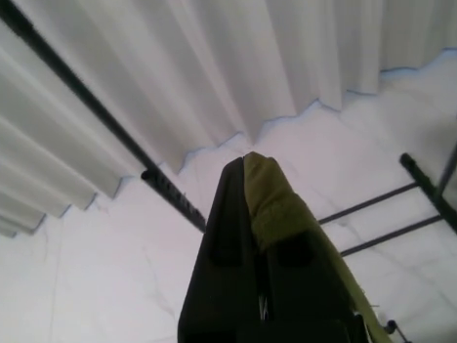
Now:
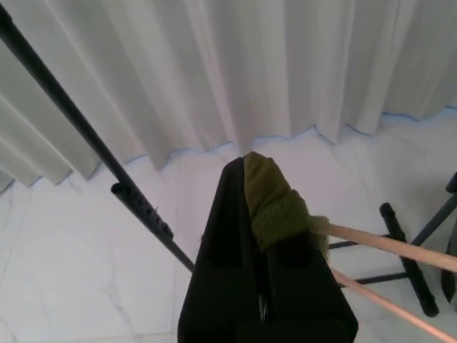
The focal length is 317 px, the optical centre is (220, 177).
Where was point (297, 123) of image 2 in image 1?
[299, 99]
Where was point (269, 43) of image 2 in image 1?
[255, 26]
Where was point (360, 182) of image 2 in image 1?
[374, 140]
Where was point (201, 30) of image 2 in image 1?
[190, 28]
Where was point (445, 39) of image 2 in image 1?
out of view
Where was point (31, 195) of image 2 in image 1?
[63, 225]
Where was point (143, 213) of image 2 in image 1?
[172, 197]
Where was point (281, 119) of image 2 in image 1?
[283, 99]
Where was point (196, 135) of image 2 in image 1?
[206, 132]
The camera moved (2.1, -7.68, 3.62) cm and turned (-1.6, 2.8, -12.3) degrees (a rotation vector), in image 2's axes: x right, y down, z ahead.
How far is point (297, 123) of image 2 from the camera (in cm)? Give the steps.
In image 1: (299, 99)
Lens distortion: small
With the camera's turn undone = (299, 99) rotated by (1.6, -2.8, 12.3) degrees = (299, 108)
Parallax in y = 108 - 123 = -15 px
Pixels from centre = 108 - 177 = -69 px
Depth = (focal length * move down - pixels from centre * move ahead) / parallax = (317 * (-7.68) - (-69) * 3.62) / (-15) = (-2434.56 - (-249.78)) / (-15) = -2184.78 / (-15) = 145.7 cm
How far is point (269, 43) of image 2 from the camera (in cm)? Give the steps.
In image 1: (255, 26)
Lens distortion: small
With the camera's turn undone = (255, 26) rotated by (1.6, -2.8, 12.3) degrees = (272, 26)
Parallax in y = 26 - 43 = -17 px
Pixels from centre = 26 - 177 = -151 px
Depth = (focal length * move down - pixels from centre * move ahead) / parallax = (317 * (-7.68) - (-151) * 3.62) / (-17) = (-2434.56 - (-546.62)) / (-17) = -1887.94 / (-17) = 111.1 cm
